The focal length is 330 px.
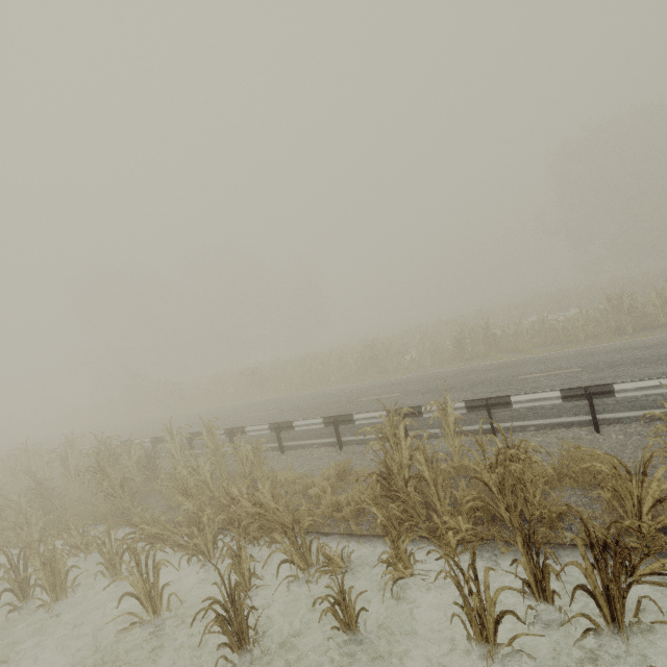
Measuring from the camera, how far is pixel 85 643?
19.1ft

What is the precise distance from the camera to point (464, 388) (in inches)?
455

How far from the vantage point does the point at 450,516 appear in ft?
15.7

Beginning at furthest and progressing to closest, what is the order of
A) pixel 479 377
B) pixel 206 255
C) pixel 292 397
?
1. pixel 206 255
2. pixel 292 397
3. pixel 479 377

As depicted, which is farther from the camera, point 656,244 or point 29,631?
point 656,244

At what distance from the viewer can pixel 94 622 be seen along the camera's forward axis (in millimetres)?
6266

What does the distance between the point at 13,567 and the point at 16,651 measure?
54.7 inches

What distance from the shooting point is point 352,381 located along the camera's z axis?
18984 millimetres

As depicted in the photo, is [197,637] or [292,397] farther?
[292,397]

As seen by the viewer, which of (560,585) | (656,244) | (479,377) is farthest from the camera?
(656,244)

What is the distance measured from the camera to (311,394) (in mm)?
17531

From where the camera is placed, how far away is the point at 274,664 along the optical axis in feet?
15.3

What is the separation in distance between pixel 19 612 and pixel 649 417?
43.3 feet

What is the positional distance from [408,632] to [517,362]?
446 inches

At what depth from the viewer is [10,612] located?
6.37 metres

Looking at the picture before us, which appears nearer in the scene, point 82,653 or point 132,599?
point 82,653
